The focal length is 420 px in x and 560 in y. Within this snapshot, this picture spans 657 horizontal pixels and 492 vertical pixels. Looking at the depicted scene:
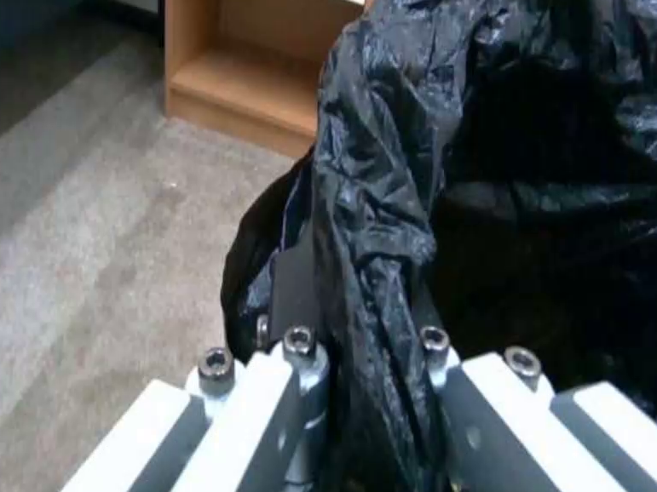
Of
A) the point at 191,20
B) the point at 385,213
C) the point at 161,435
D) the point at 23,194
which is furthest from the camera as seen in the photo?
the point at 191,20

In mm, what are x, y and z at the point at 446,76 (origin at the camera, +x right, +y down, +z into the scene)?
(33, -36, 120)

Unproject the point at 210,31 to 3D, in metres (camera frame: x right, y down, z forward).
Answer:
(-0.300, -0.405, 1.026)

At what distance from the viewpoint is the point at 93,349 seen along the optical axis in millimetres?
522

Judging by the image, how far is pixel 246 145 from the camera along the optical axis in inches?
35.68

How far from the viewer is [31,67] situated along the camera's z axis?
0.887 metres

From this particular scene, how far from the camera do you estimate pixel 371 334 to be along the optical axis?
0.302 feet

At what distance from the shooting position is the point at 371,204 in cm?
10.5

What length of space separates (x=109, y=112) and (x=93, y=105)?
40mm

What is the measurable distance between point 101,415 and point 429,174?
0.491 meters

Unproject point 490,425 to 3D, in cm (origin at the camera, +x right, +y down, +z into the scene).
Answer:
(3.0, 2.5, 7.9)

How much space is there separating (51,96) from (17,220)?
0.319 m

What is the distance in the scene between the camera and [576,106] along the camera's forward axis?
16.3cm

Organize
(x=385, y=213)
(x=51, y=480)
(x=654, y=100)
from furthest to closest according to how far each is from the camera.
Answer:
1. (x=51, y=480)
2. (x=654, y=100)
3. (x=385, y=213)

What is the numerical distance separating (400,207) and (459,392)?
3.6 centimetres

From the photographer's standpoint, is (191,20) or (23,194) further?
(191,20)

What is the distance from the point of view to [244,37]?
109.8 cm

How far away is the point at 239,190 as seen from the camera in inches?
31.58

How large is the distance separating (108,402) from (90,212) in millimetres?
292

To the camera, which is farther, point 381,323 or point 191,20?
point 191,20

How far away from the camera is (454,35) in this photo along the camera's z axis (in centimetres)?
12.4

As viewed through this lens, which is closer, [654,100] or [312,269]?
[312,269]

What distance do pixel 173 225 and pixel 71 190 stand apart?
7.33 inches
